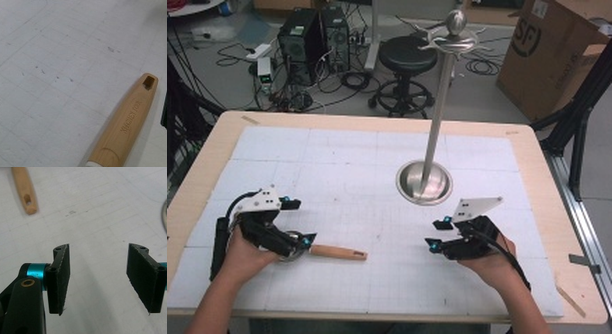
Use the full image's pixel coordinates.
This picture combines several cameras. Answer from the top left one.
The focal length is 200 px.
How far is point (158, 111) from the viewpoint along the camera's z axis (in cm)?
20.1

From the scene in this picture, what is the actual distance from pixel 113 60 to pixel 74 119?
0.094m

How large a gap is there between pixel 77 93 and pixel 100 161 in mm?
72

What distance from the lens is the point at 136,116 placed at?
6.65 inches

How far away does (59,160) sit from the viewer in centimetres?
14.7

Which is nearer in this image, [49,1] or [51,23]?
[51,23]

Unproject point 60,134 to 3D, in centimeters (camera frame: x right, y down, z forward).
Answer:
(-2.0, 4.2, 16.0)

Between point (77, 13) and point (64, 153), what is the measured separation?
0.205 m

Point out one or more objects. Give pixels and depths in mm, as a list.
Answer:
- handle (124,125): 159 mm

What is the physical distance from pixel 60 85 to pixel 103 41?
0.095 m

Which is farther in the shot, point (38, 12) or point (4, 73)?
point (38, 12)

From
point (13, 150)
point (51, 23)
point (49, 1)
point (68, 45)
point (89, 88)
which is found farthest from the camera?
point (49, 1)

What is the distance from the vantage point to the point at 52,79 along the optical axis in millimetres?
195

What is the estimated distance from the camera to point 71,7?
29.1cm

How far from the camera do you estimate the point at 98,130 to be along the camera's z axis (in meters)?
0.172

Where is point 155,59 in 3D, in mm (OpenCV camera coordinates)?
(85, -30, 254)

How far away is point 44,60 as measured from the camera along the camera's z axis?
0.210m

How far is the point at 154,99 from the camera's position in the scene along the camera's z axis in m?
0.211
